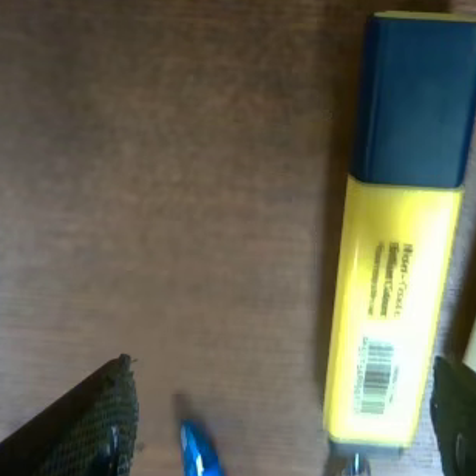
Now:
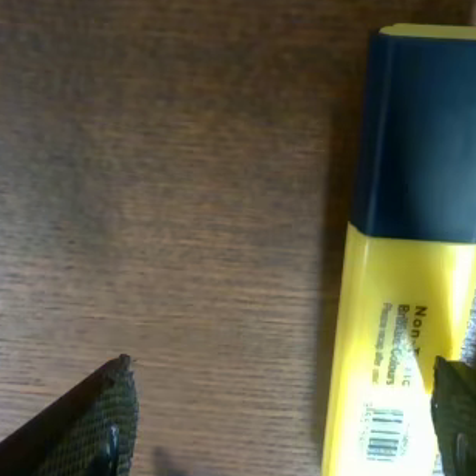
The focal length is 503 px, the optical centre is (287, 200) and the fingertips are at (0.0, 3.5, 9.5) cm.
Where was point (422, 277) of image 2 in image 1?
[410, 219]
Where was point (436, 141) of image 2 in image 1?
[419, 104]
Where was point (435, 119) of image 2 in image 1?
[418, 86]
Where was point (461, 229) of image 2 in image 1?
[441, 178]
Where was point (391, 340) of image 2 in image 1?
[384, 275]
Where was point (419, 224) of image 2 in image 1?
[407, 174]
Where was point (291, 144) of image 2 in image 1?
[300, 113]
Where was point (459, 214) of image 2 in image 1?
[439, 165]
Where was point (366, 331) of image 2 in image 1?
[362, 268]
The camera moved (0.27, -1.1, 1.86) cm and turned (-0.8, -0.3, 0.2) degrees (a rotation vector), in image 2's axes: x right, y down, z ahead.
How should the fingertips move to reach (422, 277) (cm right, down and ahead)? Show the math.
In image 1: (410, 219)
Lens distortion: small
Without the rotation = (410, 219) rotated by (0.8, 0.3, -0.2) degrees = (413, 212)
Disparity in y = 212 - 277 = -65 px
Pixels from centre = 212 - 200 = 12 px
Depth = (focal length * move down - pixels from centre * move ahead) / disparity = (503 * (-1.1) - 12 * 1.86) / (-65) = (-553.3 - 22.32) / (-65) = -575.62 / (-65) = 8.9 cm
Right of the camera = (x - centre x) * depth / focal length = (422 - 287) * 8.9 / 503 = 2.4 cm
Down from the camera = (y - centre y) * depth / focal length = (277 - 200) * 8.9 / 503 = 1.4 cm
From the fingertips = (right, down, depth) - fingertips = (2.4, 1.4, 8.9) - (0.0, 3.5, 9.5) = (2.4, -2.1, -0.6) cm
If I closed now, would that point be between the fingertips? no
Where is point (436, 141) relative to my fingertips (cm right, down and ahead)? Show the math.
In image 1: (419, 104)
Lens distortion: small
Without the rotation = (419, 104) rotated by (0.8, 0.3, -0.2) degrees = (422, 96)
Disparity in y = 96 - 141 = -45 px
Pixels from centre = 96 - 200 = -104 px
Depth = (focal length * move down - pixels from centre * move ahead) / disparity = (503 * (-1.1) - (-104) * 1.86) / (-45) = (-553.3 - (-193.44)) / (-45) = -359.86 / (-45) = 8.0 cm
Right of the camera = (x - centre x) * depth / focal length = (436 - 287) * 8.0 / 503 = 2.4 cm
Down from the camera = (y - centre y) * depth / focal length = (141 - 200) * 8.0 / 503 = -0.9 cm
From the fingertips = (right, down, depth) - fingertips = (2.4, -0.9, 8.0) - (0.0, 3.5, 9.5) = (2.4, -4.4, -1.5) cm
If I closed now, would that point be between the fingertips? no
